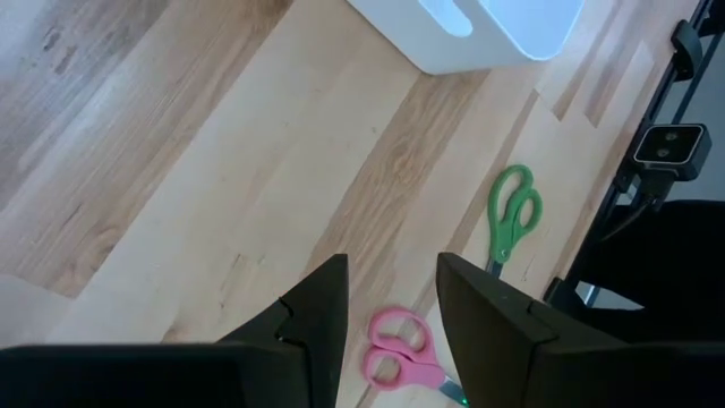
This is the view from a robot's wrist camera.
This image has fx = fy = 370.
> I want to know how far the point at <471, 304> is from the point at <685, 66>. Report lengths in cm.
It comes to 47.8 centimetres.
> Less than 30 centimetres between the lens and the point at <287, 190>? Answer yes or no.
yes
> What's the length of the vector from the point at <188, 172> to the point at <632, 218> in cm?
My estimate is 37.7 centimetres.
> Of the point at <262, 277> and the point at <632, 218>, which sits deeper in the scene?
That would be the point at <632, 218>.
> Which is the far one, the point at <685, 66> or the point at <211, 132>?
The point at <685, 66> is further away.
